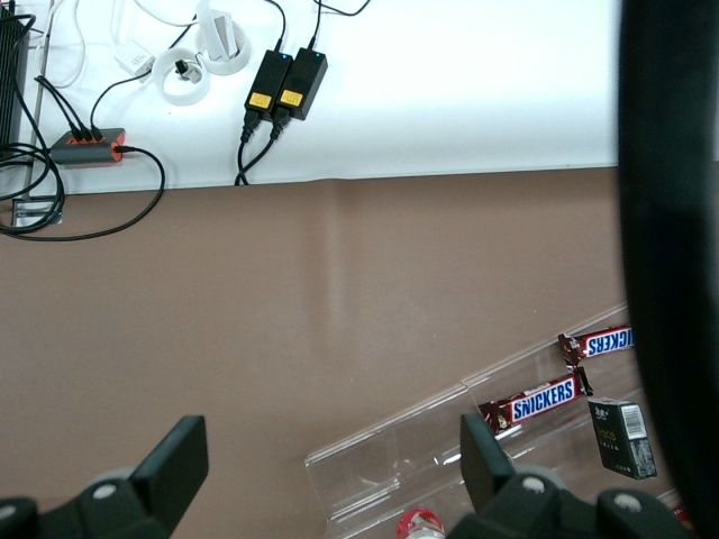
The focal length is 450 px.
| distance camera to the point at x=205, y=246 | 25 in |
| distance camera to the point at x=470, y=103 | 27 in |
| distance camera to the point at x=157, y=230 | 26 in |
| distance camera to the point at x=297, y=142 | 26 in |
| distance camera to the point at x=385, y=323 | 24 in |
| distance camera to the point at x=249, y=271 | 24 in |
